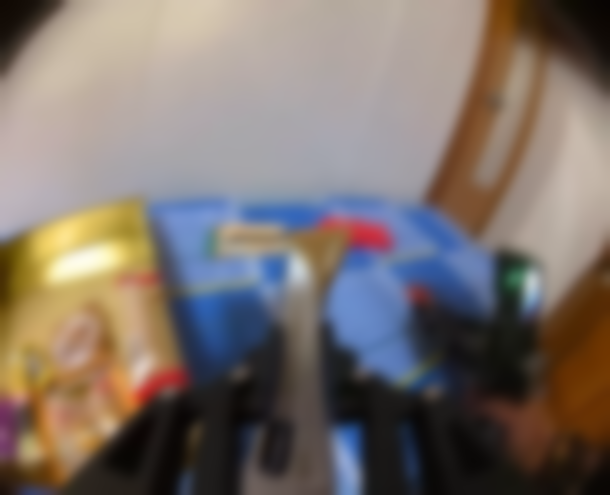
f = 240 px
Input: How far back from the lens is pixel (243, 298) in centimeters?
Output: 22.4 centimeters
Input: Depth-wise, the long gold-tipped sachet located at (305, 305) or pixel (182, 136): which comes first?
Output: the long gold-tipped sachet located at (305, 305)
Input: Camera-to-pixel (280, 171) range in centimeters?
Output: 41.0 centimeters
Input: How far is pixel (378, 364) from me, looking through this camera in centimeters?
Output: 20.0 centimeters
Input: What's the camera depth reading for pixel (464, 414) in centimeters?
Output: 4.7 centimeters
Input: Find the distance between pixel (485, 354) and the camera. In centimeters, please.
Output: 12.6 centimeters
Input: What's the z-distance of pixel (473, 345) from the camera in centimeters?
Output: 13.8 centimeters
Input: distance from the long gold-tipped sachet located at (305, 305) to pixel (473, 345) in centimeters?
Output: 13.8 centimeters
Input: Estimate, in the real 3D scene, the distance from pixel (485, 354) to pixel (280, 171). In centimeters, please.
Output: 41.3 centimeters
